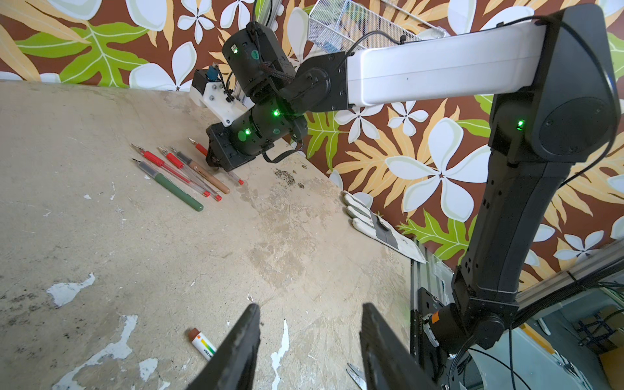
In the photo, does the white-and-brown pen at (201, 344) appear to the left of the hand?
Yes.
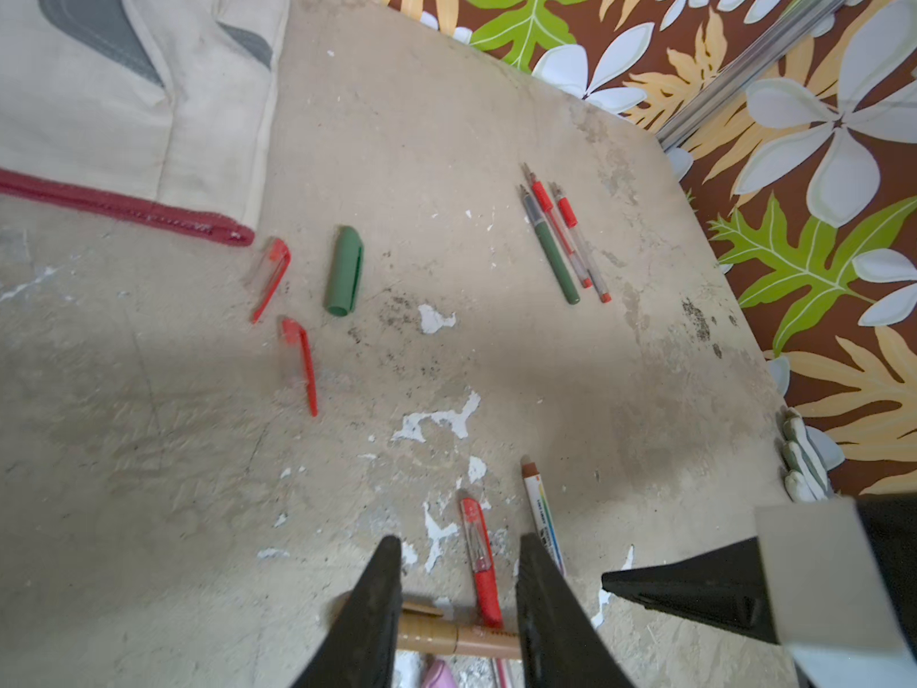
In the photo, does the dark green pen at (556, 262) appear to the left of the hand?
No.
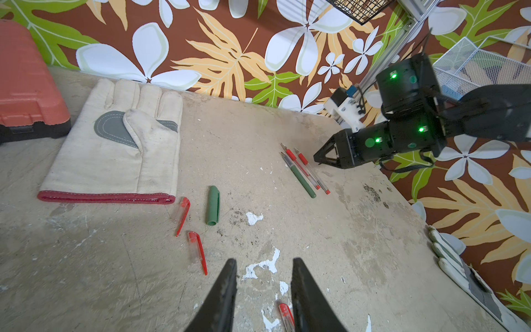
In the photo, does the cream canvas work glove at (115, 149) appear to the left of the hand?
Yes.
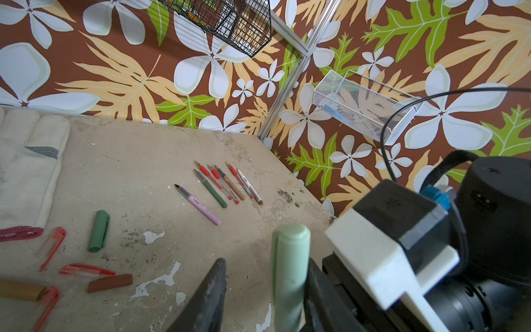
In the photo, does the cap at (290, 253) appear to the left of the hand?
No.
